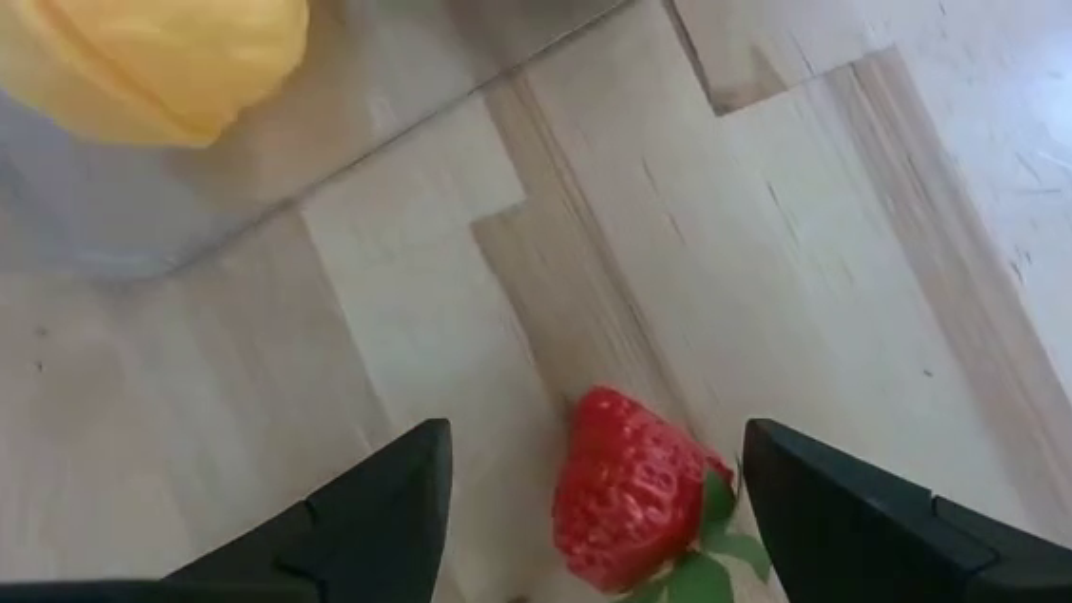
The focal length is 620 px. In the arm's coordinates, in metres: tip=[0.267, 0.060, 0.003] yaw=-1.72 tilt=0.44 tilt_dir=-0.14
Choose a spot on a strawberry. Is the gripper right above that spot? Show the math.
Strawberry: pixel (630, 493)
Where the gripper would land: (616, 447)
Offset right in the picture ~ 0.001 m
Offset up in the picture ~ -0.007 m
Picture right, in the arm's axes = (cos(yaw), sin(yaw)) = (cos(-1.72), sin(-1.72)) = (-0.149, -0.989)
Picture up, in the arm's axes = (-sin(yaw), cos(yaw)) = (0.989, -0.149)
Move = offset right * picture right + offset up * picture up = 0.001 * (-0.149, -0.989) + (-0.007) * (0.989, -0.149) = (-0.007, 0.000) m
Goal = tip + move = (0.267, 0.060) + (-0.007, 0.000) = (0.260, 0.060) m
Length of the move = sqrt((-0.007)**2 + 0.000**2) = 0.007 m
Lined up (within 0.02 m)? 0.007 < 0.02, so yes
